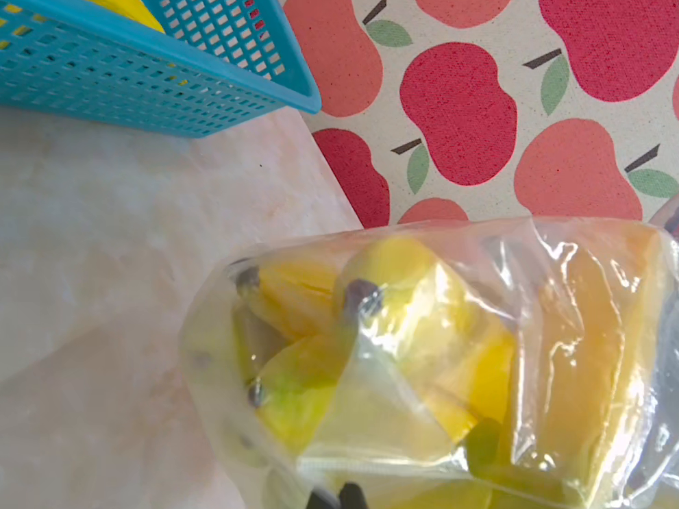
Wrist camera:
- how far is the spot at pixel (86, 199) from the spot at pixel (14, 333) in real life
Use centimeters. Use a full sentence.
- Between the spot at pixel (14, 333) and the spot at pixel (86, 199), the distance is 9.2 centimeters.
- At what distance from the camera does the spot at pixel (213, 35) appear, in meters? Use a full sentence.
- The spot at pixel (213, 35) lies at roughly 0.406 meters from the camera.
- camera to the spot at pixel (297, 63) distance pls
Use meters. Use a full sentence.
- The spot at pixel (297, 63) sits 0.387 meters from the camera.
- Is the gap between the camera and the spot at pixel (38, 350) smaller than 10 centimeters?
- No
